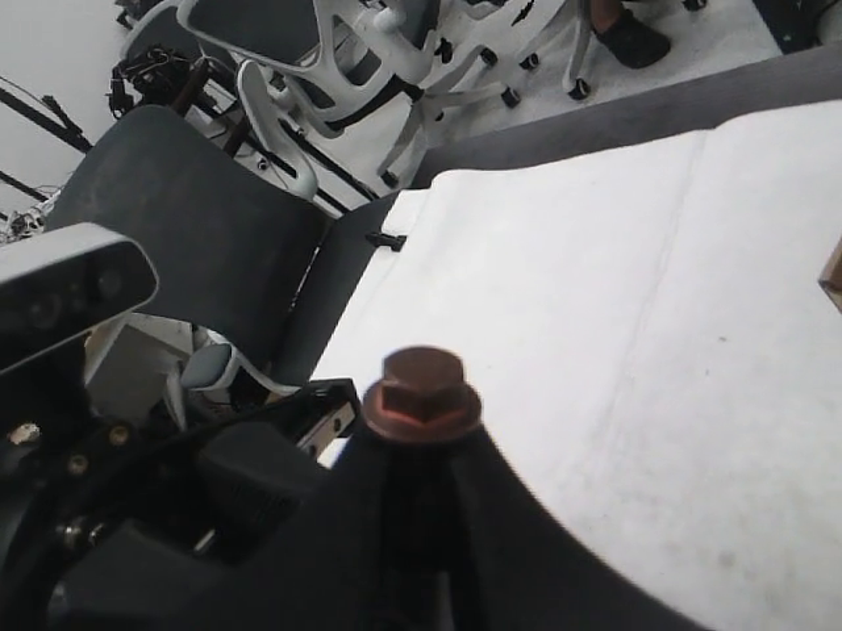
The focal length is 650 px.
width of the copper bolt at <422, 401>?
Approximately 1.8 cm

